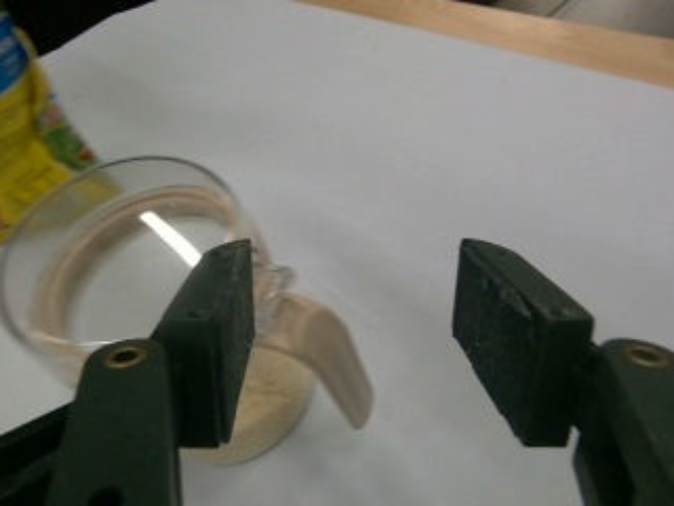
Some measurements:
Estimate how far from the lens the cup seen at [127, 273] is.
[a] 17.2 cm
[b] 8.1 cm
a
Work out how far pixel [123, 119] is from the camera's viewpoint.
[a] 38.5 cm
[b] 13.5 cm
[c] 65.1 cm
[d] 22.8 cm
a
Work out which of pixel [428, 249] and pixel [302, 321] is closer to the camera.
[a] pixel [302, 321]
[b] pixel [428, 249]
a
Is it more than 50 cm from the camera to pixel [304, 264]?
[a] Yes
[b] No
b
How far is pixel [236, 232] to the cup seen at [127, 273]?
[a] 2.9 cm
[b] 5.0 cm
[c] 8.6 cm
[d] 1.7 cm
b
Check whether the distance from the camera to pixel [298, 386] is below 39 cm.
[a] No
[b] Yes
b
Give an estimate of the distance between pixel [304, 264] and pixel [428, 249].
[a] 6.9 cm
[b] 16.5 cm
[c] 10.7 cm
a
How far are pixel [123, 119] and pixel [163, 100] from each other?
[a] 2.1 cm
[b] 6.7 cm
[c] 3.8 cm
c
